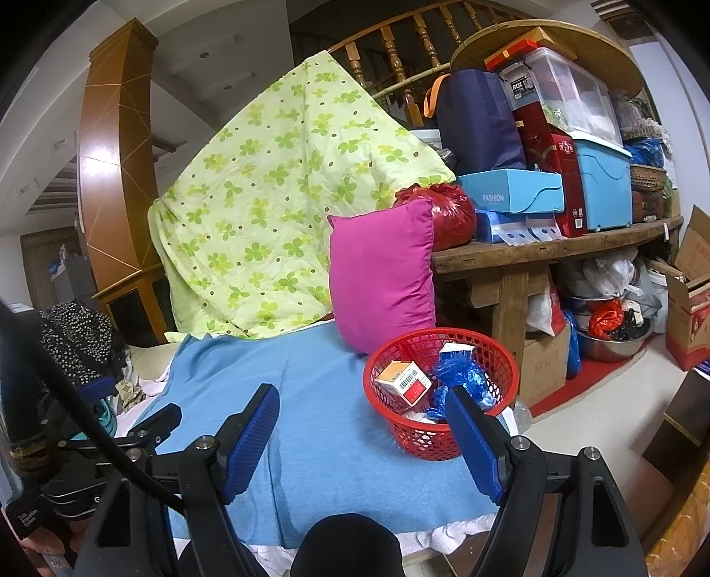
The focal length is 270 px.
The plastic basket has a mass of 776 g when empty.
> Tell me the distance from the camera to the point at <459, 216>.
57.9 centimetres
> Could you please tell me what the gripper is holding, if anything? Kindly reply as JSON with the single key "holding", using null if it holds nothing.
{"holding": null}
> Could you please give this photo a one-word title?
Clutter
> Compared with the wooden bench at <555, 253>, is the point at <444, 488> farther from the camera? Write 1 for yes and 0 for no.
0
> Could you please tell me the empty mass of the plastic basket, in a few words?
776 g when empty
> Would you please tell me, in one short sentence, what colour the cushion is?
The cushion is bright pink.
> camera to the point at <548, 310> distance pls
73.3 centimetres
